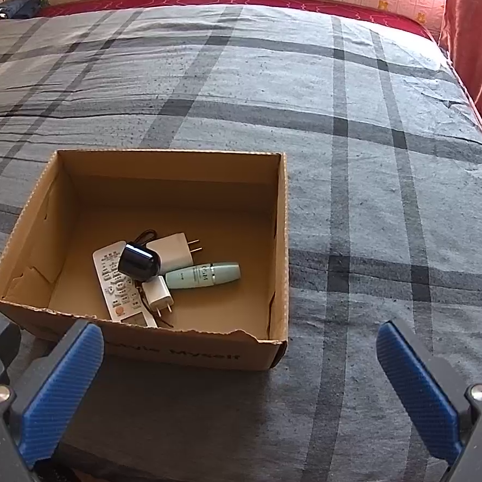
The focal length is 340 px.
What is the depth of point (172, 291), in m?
0.39
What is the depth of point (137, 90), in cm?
64.6
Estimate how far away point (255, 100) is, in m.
0.62
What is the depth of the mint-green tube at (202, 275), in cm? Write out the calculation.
Actual size ≈ 8.8 cm
Edges: (165, 281), (239, 270)
Apparent size = sqrt((239 - 165)^2 + (281 - 270)^2) = 75 px
Distance from the camera = focal length * actual size / apparent size = 340 * 8.8 / 75 = 39.9 cm
